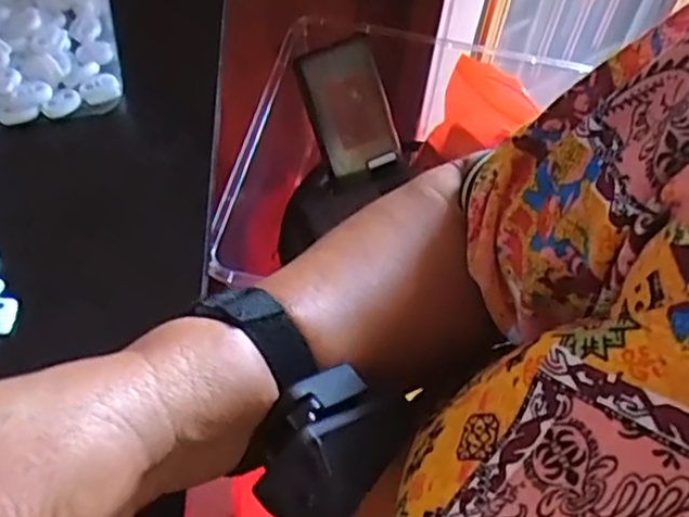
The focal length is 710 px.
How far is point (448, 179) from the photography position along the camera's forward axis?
13.21 inches

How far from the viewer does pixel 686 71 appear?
8.02 inches

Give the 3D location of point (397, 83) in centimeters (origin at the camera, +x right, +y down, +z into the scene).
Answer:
(5.1, -16.9, 68.6)

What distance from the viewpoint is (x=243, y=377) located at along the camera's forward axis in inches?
9.40

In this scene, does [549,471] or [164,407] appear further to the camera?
[164,407]

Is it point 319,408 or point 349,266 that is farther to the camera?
point 349,266

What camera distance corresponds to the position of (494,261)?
0.288 m

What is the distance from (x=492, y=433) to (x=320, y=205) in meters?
0.495

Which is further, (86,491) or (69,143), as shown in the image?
(69,143)

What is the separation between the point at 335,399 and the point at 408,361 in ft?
0.219

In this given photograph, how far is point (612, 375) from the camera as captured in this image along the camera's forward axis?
177mm

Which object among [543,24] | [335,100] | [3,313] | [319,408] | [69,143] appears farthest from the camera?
[543,24]

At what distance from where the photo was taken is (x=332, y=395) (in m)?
0.248

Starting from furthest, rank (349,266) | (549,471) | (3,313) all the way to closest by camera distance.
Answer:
1. (3,313)
2. (349,266)
3. (549,471)

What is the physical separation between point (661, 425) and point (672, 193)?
58mm

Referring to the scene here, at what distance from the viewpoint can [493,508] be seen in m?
0.188

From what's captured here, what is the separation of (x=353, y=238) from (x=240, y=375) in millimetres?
92

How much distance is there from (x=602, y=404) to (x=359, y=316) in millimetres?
117

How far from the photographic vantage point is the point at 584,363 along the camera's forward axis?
0.601 ft

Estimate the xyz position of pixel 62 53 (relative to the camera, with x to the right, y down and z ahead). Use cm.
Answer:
(-16.3, -11.8, 41.0)

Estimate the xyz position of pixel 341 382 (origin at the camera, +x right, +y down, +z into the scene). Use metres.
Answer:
(-0.001, 0.044, 0.254)

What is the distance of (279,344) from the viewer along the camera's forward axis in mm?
253
